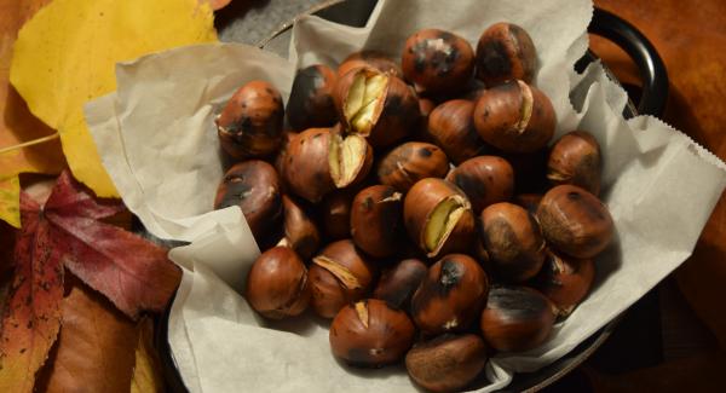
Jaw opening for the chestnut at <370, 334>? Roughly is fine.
0.03 m
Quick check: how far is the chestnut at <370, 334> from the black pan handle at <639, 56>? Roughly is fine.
0.15 m
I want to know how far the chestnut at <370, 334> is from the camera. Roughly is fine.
0.37 m
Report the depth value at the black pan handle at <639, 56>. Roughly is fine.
0.40 m
